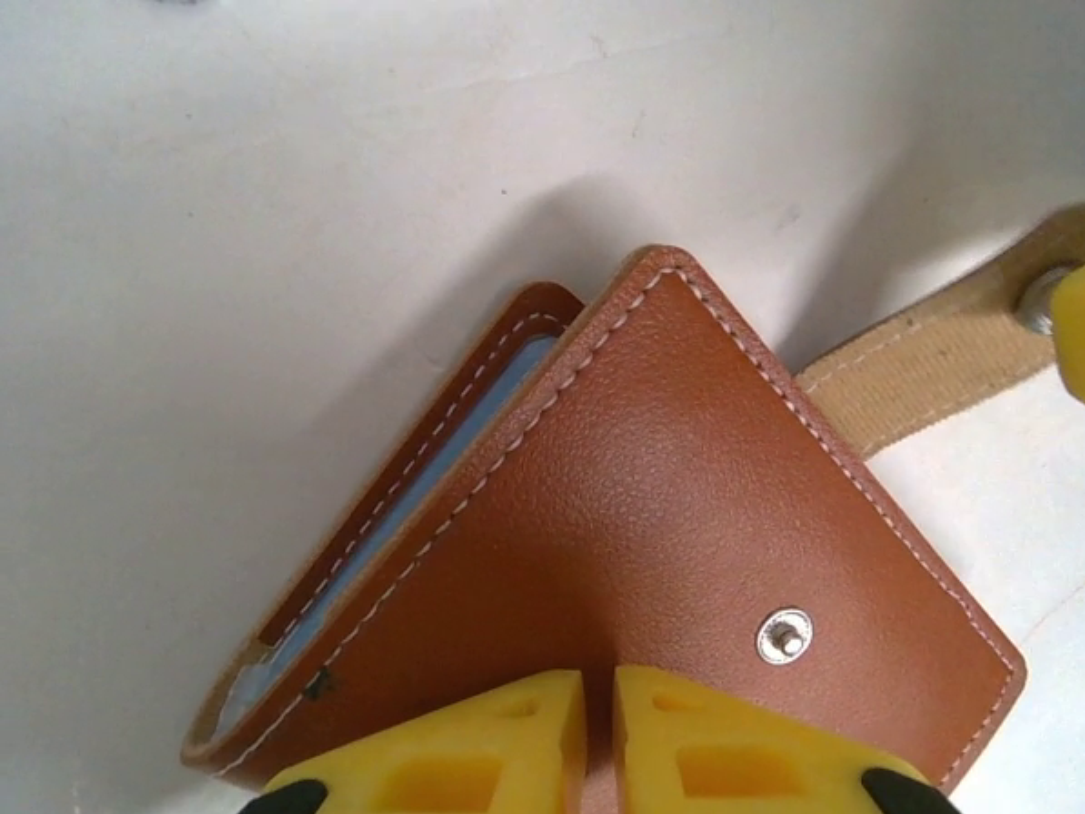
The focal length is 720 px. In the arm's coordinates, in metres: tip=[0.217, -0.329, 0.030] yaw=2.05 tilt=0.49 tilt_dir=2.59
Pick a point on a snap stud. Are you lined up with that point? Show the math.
Snap stud: at (786, 636)
Going straight down, the gripper lands at: (594, 701)
Error right in the picture ≈ 0.028 m
Error up in the picture ≈ 0.004 m
Picture right, in the arm's axes = (cos(yaw), sin(yaw)) = (cos(2.05), sin(2.05)) = (-0.461, 0.887)
Picture up, in the arm's axes = (-sin(yaw), cos(yaw)) = (-0.887, -0.461)
Move = error right × picture right + error up × picture up = 0.028 × (-0.461, 0.887) + 0.004 × (-0.887, -0.461) = (-0.016, 0.023) m
New position = tip + move = (0.217, -0.329) + (-0.016, 0.023) = (0.201, -0.306) m
Distance to move = √((-0.016)² + 0.023²) = 0.028 m
Lined up (within 0.02 m)? 0.028 ≥ 0.02, so no
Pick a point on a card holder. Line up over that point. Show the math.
Card holder: at (673, 491)
Going straight down, the gripper lands at: (594, 701)
Error right in the picture ≈ 0.010 m
Error up in the picture ≈ 0.028 m
Picture right, in the arm's axes = (cos(yaw), sin(yaw)) = (cos(2.05), sin(2.05)) = (-0.461, 0.887)
Picture up, in the arm's axes = (-sin(yaw), cos(yaw)) = (-0.887, -0.461)
Move = error right × picture right + error up × picture up = 0.010 × (-0.461, 0.887) + 0.028 × (-0.887, -0.461) = (-0.029, -0.004) m
New position = tip + move = (0.217, -0.329) + (-0.029, -0.004) = (0.188, -0.333) m
Distance to move = √((-0.029)² + (-0.004)²) = 0.029 m
Lined up before the move (within 0.02 m)? 0.029 ≥ 0.02, so no
